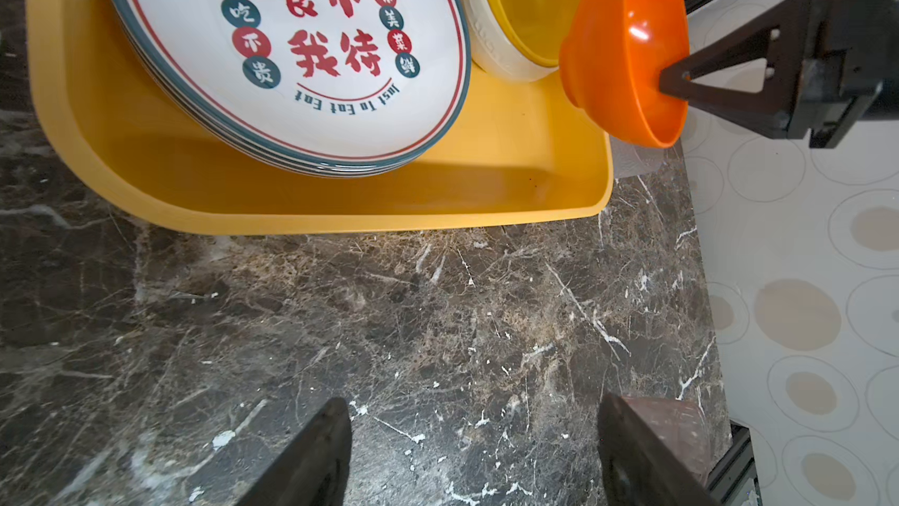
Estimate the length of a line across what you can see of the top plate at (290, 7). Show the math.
True span ≈ 19.2 cm
Opposite edges: (131, 33), (466, 33)
Apparent span = 466 − 131 = 335 px
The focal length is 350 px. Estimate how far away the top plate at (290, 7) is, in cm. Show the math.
Depth = focal length × true span ÷ apparent span = 350 × 19.2 ÷ 335 = 20.1 cm
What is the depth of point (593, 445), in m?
0.36
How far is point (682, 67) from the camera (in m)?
0.24
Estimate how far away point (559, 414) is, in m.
0.34
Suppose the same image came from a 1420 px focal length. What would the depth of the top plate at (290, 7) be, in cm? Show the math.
Depth = focal length × true span ÷ apparent span = 1420 × 19.2 ÷ 335 = 81.4 cm
